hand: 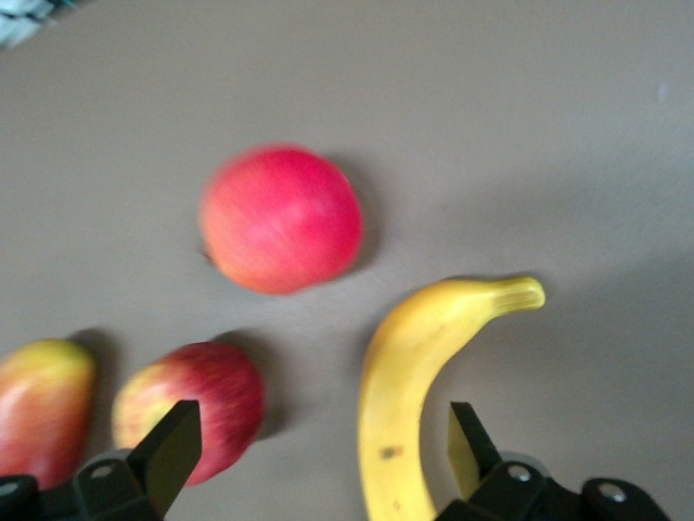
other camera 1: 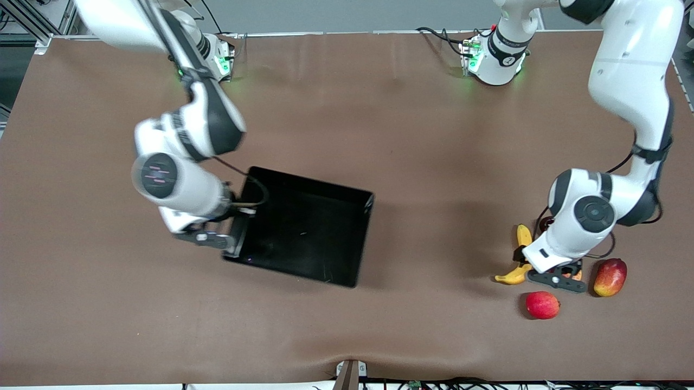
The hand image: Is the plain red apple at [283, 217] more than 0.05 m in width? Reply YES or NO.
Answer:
YES.
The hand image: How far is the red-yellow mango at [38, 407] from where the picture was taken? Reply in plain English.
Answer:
The red-yellow mango at [38, 407] sits about 0.244 m away.
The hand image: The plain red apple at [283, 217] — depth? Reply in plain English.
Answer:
That's 0.176 m.
